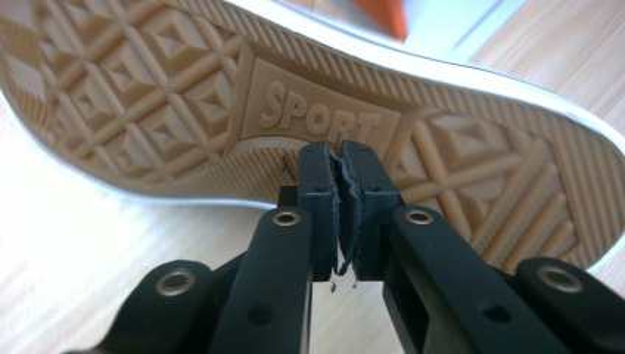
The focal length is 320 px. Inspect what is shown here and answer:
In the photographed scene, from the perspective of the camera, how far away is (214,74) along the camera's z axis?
0.364 feet

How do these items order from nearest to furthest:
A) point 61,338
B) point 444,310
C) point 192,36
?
point 444,310 → point 192,36 → point 61,338

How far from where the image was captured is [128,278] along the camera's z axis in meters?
0.161

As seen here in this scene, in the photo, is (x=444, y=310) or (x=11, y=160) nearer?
(x=444, y=310)

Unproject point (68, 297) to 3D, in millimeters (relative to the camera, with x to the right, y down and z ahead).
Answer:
(-123, 60, 159)

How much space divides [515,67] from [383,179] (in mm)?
143

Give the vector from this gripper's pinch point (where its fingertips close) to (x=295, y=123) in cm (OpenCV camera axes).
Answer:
(-1.1, -1.6, 1.2)

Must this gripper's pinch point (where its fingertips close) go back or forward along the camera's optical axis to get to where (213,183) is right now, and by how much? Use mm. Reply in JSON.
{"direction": "forward", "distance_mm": 26}

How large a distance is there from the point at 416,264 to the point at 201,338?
4.3 cm

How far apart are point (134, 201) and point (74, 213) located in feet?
0.104

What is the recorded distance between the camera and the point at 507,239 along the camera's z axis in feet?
0.383

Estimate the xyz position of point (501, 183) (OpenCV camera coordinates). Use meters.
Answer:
(0.065, 0.002, 0.109)

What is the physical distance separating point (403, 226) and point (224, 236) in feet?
0.371

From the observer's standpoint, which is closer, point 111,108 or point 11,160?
point 111,108

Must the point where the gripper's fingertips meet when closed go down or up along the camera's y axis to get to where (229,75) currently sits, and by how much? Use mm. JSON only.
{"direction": "up", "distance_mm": 31}

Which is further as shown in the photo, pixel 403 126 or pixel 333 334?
pixel 333 334

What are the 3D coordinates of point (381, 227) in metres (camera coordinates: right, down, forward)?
(0.018, 0.014, 0.086)

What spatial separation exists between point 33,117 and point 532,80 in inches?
9.68

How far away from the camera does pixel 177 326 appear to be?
51mm

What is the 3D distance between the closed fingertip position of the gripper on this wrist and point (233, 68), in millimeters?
46

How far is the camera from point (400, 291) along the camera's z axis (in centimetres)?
7.8

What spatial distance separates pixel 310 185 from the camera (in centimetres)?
8.8

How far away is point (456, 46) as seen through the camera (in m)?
0.172

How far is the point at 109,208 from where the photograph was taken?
0.165 metres

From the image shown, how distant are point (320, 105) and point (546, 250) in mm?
98

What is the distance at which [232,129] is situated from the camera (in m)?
0.121

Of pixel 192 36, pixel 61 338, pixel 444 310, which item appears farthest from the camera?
pixel 61 338
